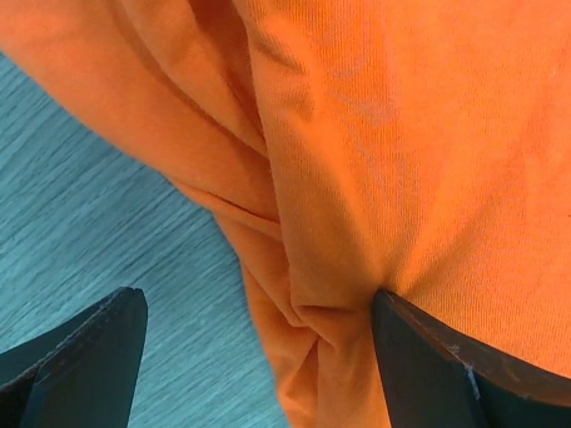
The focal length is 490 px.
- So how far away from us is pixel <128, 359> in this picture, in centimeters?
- Roughly 12.6 cm.
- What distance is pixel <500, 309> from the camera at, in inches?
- 5.8 in from the camera.
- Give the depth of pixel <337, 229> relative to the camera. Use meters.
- That's 0.134 m.
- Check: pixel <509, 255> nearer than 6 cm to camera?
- no
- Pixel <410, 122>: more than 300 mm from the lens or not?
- no
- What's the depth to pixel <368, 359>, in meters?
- Estimated at 0.151 m.
